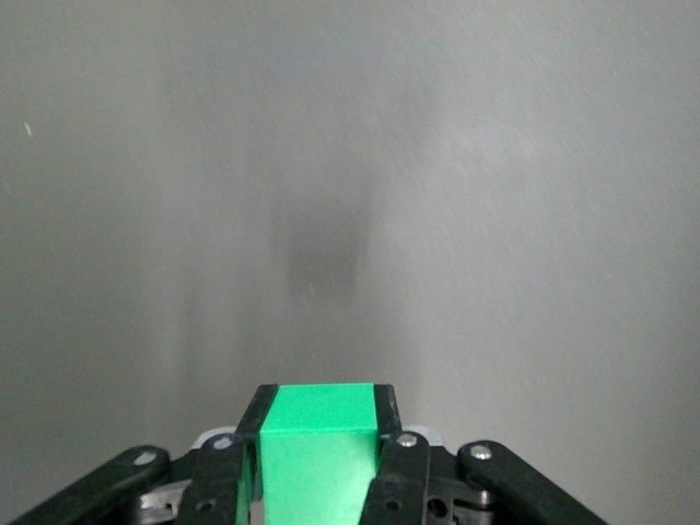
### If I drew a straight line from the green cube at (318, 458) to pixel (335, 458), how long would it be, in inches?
0.2in

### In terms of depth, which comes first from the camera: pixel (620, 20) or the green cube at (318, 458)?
The green cube at (318, 458)

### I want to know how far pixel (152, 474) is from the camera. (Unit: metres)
0.105m

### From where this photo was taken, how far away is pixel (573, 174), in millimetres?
210mm

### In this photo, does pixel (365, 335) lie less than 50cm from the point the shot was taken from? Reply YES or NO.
YES

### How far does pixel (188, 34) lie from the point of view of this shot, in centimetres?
21.6cm

